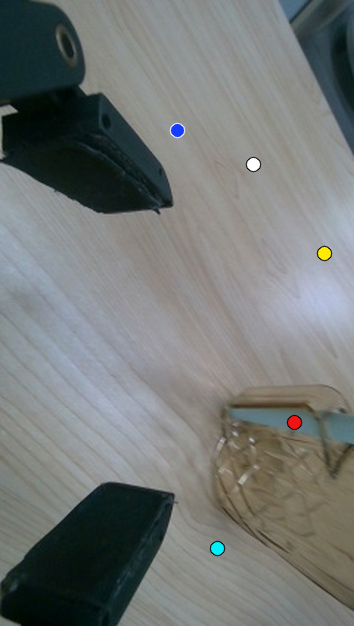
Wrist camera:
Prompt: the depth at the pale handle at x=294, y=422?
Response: 6.3 inches.

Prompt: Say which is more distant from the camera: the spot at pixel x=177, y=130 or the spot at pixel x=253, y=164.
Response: The spot at pixel x=253, y=164.

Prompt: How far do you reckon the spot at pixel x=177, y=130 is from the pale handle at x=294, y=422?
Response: 8.1 inches.

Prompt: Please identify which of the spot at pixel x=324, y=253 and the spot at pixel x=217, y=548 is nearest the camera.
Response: The spot at pixel x=217, y=548.

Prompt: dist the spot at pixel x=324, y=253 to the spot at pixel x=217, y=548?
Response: 10.1 inches.

